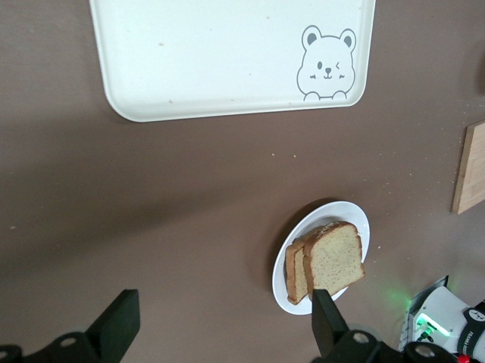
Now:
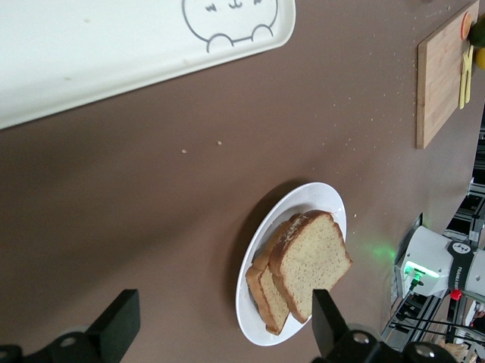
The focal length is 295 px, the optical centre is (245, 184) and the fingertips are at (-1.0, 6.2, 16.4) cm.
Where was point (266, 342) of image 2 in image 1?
[285, 307]
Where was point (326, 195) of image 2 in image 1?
[357, 216]
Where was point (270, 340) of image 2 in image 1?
[288, 307]
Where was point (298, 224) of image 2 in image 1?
[331, 225]
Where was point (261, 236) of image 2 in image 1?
[302, 227]
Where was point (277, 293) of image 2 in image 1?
[303, 272]
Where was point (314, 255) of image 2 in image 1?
[337, 253]
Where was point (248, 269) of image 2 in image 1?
[289, 245]
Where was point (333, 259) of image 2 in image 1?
[351, 263]
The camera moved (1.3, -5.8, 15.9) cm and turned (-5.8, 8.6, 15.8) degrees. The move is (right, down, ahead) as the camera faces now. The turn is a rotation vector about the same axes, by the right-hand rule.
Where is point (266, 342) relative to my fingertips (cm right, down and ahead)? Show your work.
Same point in image 1: (285, 307)
Lens distortion: small
Corrected for the turn = (285, 307) rotated by (5.8, -8.6, -15.8) degrees = (267, 263)
Shift in y = 263 − 342 = -79 px
Pixels from centre = 263 − 184 = 79 px
Depth = (focal length × move down − pixels from centre × move ahead) / shift = (295 × (-5.8) − 79 × 15.9) / (-79) = (-1711 − 1256.1) / (-79) = -2967.1 / (-79) = 37.6 cm
Right of the camera ≈ 2.8 cm
Down from the camera ≈ 20.4 cm
Offset = (right, down, depth) − fingertips = (2.8, 20.4, 37.6) − (-1.0, 6.2, 16.4) = (3.8, 14.2, 21.2) cm
If I closed now, would that point be between the fingertips? no
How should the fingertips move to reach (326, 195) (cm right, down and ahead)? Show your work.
Same point in image 1: (357, 216)
Lens distortion: small
Corrected for the turn = (357, 216) rotated by (5.8, -8.6, -15.8) degrees = (309, 161)
Shift in y = 161 − 195 = -34 px
Pixels from centre = 161 − 184 = -23 px
Depth = (focal length × move down − pixels from centre × move ahead) / shift = (295 × (-5.8) − (-23) × 15.9) / (-34) = (-1711 − (-365.7)) / (-34) = -1345.3 / (-34) = 39.6 cm
Right of the camera = (x − centre x) × depth / focal length = (326 − 245) × 39.6 / 295 = 10.9 cm
Down from the camera = (y − centre y) × depth / focal length = (195 − 184) × 39.6 / 295 = 1.5 cm
Offset = (right, down, depth) − fingertips = (10.9, 1.5, 39.6) − (-1.0, 6.2, 16.4) = (11.9, -4.7, 23.2) cm
If I closed now, would that point be between the fingertips? no
